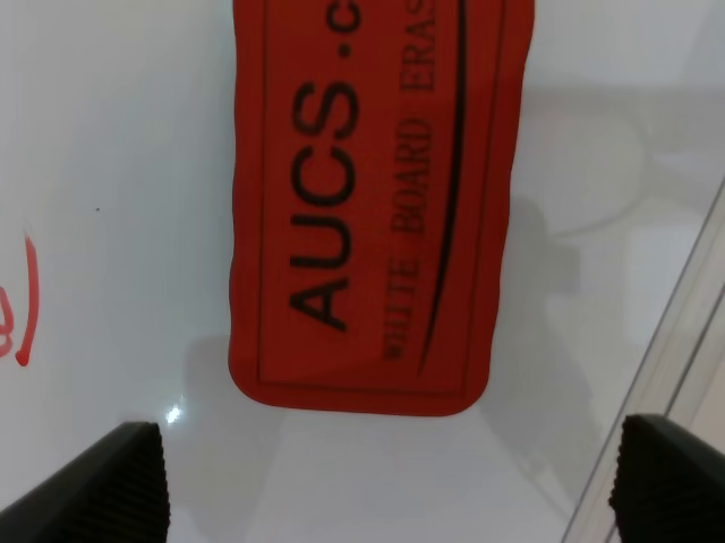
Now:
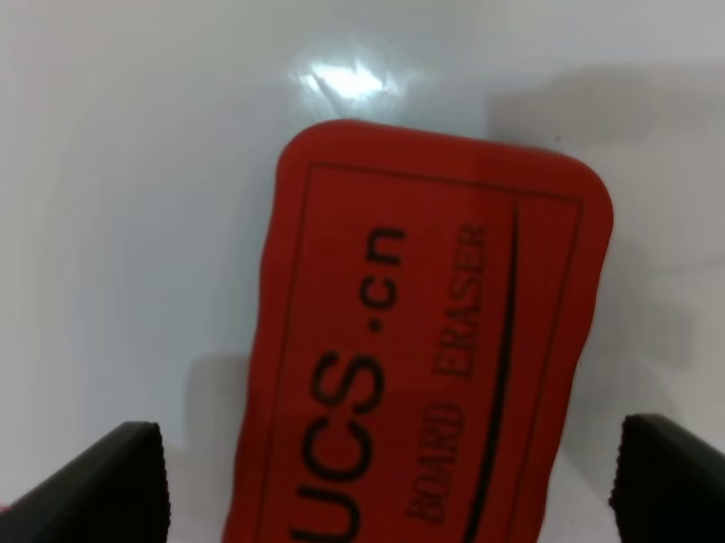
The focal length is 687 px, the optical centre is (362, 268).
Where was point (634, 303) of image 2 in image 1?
[578, 65]
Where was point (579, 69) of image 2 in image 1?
out of view
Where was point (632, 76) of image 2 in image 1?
out of view
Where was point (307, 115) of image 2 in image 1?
out of view
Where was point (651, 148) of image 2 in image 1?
out of view
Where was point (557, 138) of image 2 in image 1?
out of view
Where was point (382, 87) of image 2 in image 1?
out of view
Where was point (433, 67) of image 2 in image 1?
out of view
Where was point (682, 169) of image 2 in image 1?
out of view
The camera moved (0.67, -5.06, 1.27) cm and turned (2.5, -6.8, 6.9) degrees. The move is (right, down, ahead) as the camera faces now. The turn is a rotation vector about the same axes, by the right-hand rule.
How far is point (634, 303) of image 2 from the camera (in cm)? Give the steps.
Same point in image 1: (578, 65)
Lens distortion: small
With the camera's turn undone = (578, 65) rotated by (-2.5, 6.8, -6.9) degrees = (642, 59)
Shift in y = 59 - 303 = -244 px
Pixels from centre = 59 - 268 = -209 px
Depth = (focal length * move down - pixels from centre * move ahead) / shift = (687 * (-5.06) - (-209) * 1.27) / (-244) = (-3476.22 - (-265.43)) / (-244) = -3210.79 / (-244) = 13.2 cm
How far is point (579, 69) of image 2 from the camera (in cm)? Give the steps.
Same point in image 1: out of view, so can't triangulate
Estimated depth ≈ 12.5 cm
